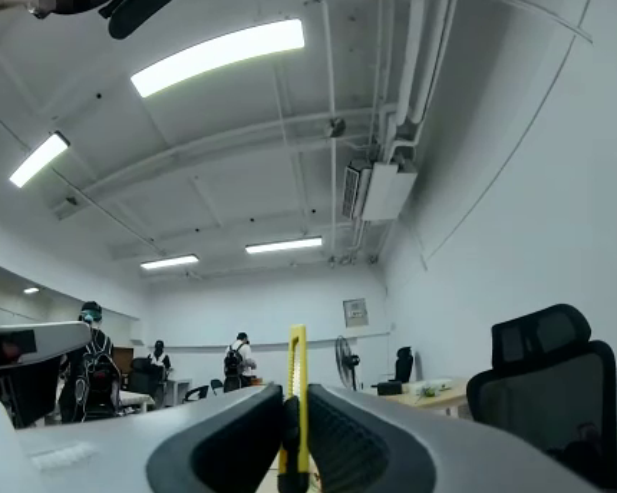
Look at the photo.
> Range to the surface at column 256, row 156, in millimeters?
2536 mm.
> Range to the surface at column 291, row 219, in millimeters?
3900 mm.
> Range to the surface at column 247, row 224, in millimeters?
3890 mm.
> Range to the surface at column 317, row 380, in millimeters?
3892 mm.
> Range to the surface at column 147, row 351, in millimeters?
4127 mm.
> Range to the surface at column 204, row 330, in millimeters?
4364 mm.
